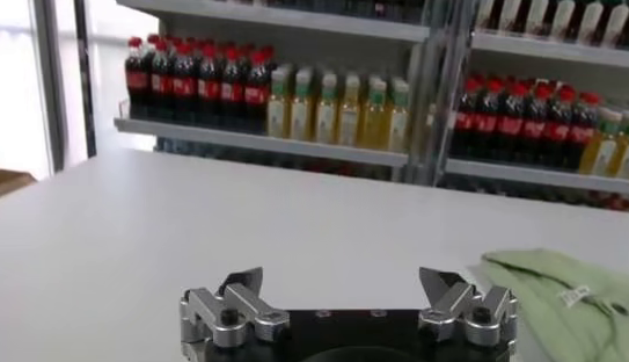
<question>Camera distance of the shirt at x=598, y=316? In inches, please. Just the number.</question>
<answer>14.6</answer>
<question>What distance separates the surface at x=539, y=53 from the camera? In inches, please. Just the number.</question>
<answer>41.0</answer>
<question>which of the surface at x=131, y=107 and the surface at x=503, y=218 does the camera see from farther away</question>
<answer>surface at x=131, y=107</answer>
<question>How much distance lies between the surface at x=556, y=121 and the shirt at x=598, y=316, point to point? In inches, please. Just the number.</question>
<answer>35.3</answer>
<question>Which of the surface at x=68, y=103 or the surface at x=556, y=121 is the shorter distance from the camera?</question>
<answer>surface at x=556, y=121</answer>
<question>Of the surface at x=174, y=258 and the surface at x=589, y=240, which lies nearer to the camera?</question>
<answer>surface at x=174, y=258</answer>
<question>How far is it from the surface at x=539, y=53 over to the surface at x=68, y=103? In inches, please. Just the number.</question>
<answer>82.0</answer>
